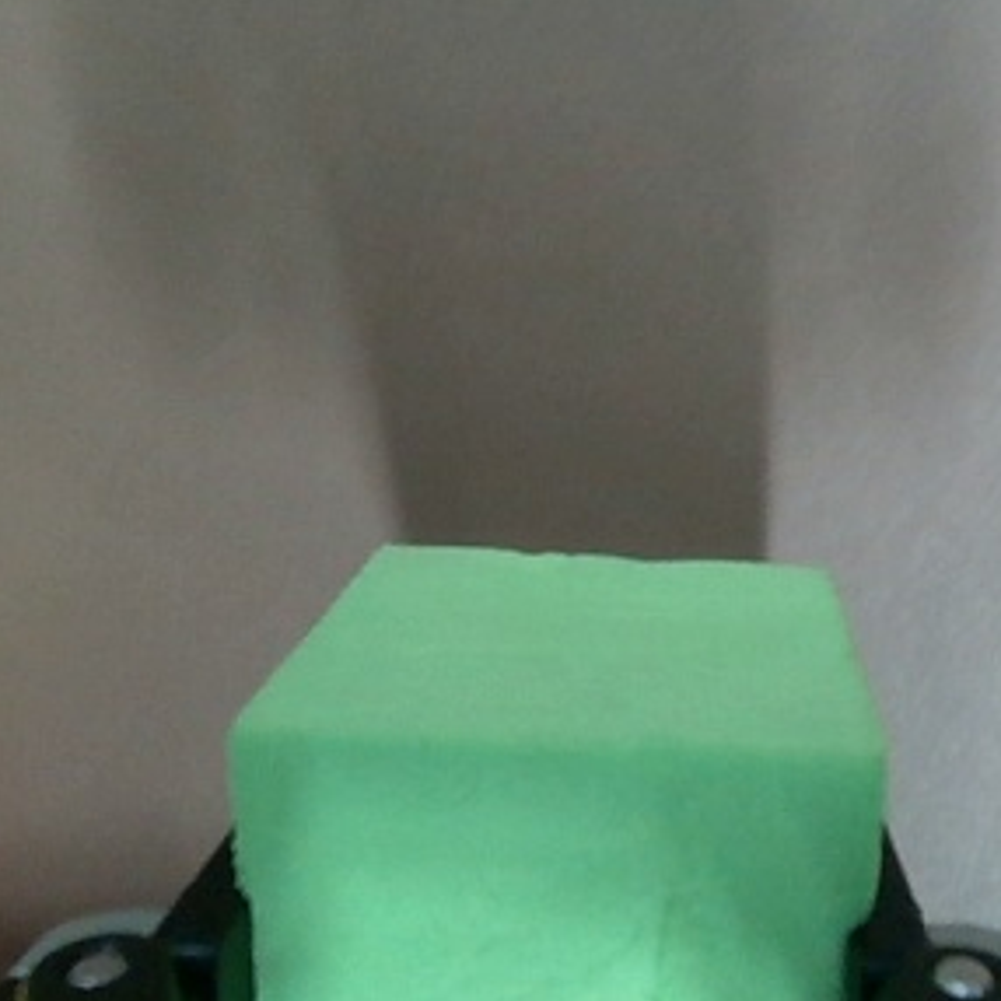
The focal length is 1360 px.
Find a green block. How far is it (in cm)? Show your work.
Pixel: (561, 799)
Endpoints: (243, 875), (873, 875)
Span in the image = 873 − 243 = 630 px
Actual span ≈ 5.7 cm
Distance from the camera = focal length × actual span / span in the image = 1360 × 5.7 / 630 = 12.3 cm
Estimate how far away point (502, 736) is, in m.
0.119
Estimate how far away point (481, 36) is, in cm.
21.7
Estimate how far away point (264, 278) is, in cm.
22.9
